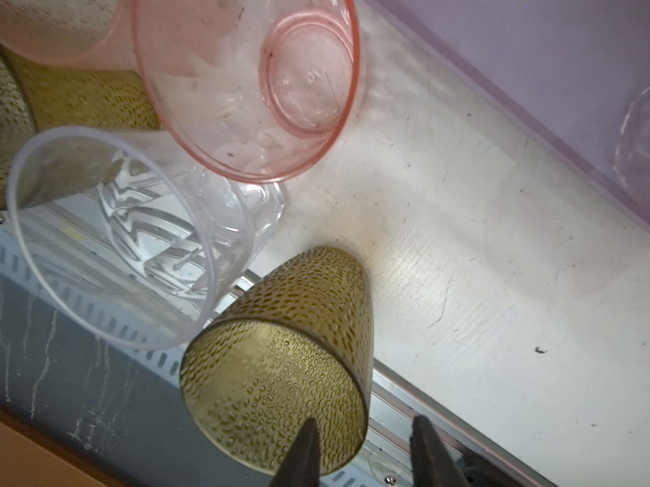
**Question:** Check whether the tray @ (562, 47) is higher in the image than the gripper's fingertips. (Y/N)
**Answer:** Y

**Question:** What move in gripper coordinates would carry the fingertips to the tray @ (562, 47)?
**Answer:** 3.7 in to the right, 4.0 in up, 4.2 in forward

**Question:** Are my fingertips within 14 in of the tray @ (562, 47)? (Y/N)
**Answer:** Y

